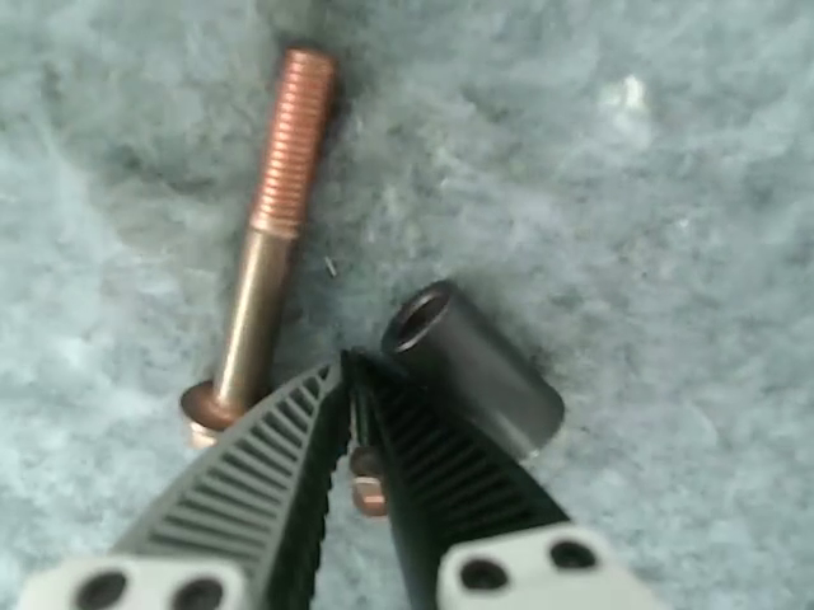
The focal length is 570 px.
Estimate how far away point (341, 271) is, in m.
0.108
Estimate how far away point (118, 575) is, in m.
0.071
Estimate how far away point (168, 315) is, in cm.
11.1
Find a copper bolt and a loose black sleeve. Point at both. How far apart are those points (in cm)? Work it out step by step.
Copper bolt: at (263, 248), depth ≈ 10.1 cm
Loose black sleeve: at (472, 366), depth ≈ 10.5 cm
Offset across the image ≈ 4.3 cm
Depth offset = 10.5 - 10.1 = 0.4 cm
Straight-line distance = sqrt(offset across the image^2 + depth offset^2) = sqrt(4.3^2 + 0.4^2) = 4.3 cm
